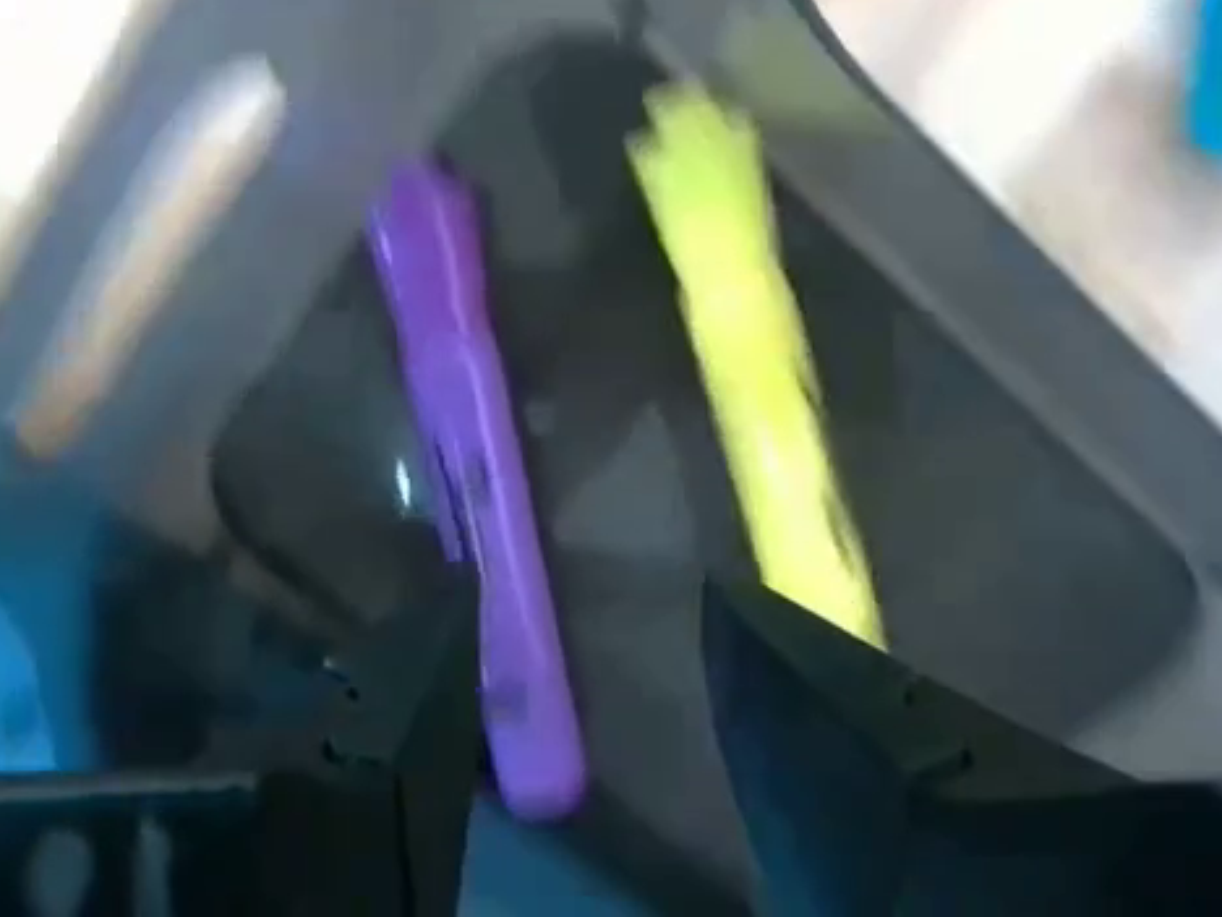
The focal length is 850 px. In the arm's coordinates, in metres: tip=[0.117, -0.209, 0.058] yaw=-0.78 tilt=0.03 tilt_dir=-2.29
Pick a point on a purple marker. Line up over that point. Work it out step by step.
Purple marker: at (450, 448)
Going straight down, the gripper lands at: (579, 456)
Error right in the image: about -0.023 m
Error up in the image: about 0.004 m
Image right, in the arm's axes = (cos(yaw), sin(yaw)) = (cos(-0.78), sin(-0.78)) = (0.711, -0.703)
Image up, in the arm's axes = (-sin(yaw), cos(yaw)) = (0.703, 0.711)
Move = error right * image right + error up * image up = -0.023 * (0.711, -0.703) + 0.004 * (0.703, 0.711) = (-0.014, 0.019) m
Target = tip + move = (0.117, -0.209) + (-0.014, 0.019) = (0.103, -0.190) m
Length of the move = sqrt((-0.014)^2 + 0.019^2) = 0.024 m
Lined up already (within 0.02 m)? 0.024 >= 0.02, so no
